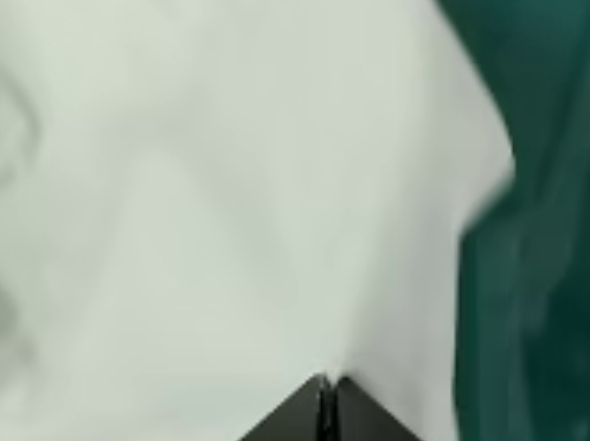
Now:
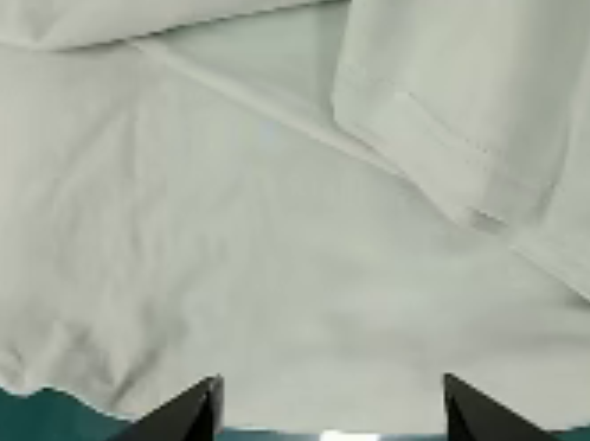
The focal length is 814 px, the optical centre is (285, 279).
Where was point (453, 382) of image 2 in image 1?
on the gripper
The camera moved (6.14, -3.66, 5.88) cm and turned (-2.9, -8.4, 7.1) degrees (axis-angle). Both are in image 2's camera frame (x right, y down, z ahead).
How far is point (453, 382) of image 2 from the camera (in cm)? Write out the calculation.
Same point in image 1: it moves with the camera, so can't triangulate
Depth by eye ≈ 16.3 cm
